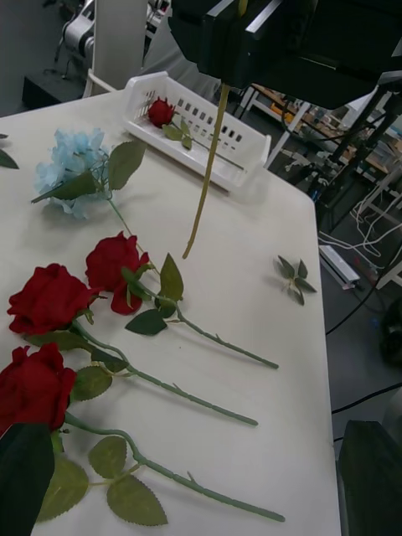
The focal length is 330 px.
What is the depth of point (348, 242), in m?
3.084
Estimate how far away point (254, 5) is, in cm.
12.5
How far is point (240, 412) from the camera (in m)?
0.403
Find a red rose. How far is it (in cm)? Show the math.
Position in the image: (162, 110)
Opposite edges: (151, 122), (169, 104)
Apparent size = √((169 - 151)² + (122 - 104)²) = 25 px
True size ≈ 7.0 cm
Distance from the camera = focal length · true size / apparent size = 330 · 7.0 / 25 = 92.4 cm
